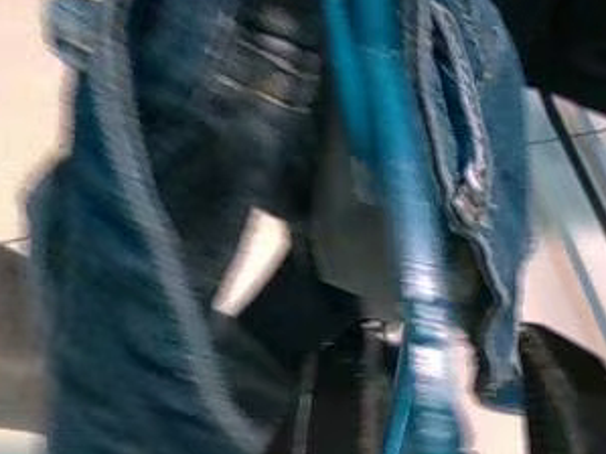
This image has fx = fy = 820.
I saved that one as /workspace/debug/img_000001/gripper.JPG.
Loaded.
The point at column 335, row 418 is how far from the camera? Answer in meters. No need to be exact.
0.09
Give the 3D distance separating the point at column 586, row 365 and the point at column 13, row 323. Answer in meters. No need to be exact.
0.36
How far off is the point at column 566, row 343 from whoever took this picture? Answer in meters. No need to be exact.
0.10
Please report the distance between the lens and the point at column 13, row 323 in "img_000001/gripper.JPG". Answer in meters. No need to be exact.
0.41
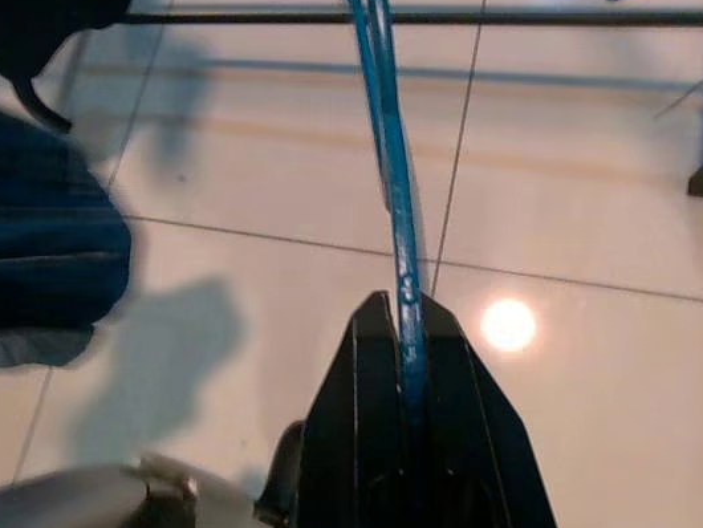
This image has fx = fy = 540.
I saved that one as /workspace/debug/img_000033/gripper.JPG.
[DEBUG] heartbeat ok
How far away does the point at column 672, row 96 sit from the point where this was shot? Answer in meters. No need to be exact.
0.68
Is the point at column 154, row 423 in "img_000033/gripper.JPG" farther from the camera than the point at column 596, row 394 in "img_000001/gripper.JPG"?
yes
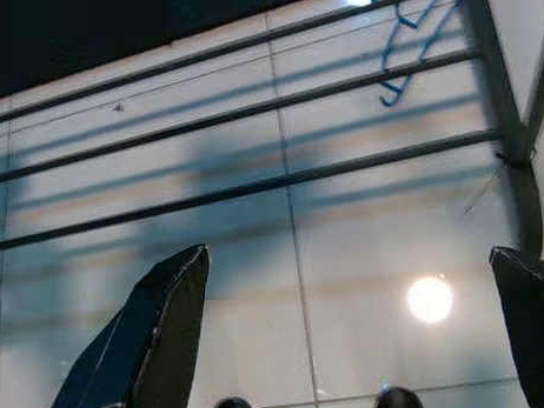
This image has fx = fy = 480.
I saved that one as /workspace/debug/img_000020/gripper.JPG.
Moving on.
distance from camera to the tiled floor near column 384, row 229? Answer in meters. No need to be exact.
0.66
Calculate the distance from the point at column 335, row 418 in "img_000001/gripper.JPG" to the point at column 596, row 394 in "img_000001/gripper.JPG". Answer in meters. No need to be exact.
0.03
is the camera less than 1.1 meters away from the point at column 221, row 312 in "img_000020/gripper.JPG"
yes
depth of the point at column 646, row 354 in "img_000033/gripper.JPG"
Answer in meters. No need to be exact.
0.62
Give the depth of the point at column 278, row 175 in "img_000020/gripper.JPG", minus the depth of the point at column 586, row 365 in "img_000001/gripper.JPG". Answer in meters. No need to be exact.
0.64
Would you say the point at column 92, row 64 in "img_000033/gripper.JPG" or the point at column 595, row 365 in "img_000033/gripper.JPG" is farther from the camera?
point at column 92, row 64 in "img_000033/gripper.JPG"
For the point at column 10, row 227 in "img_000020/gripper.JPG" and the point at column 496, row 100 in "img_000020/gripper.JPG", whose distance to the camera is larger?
point at column 10, row 227 in "img_000020/gripper.JPG"
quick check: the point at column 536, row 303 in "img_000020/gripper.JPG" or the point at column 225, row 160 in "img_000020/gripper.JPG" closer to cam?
point at column 536, row 303 in "img_000020/gripper.JPG"
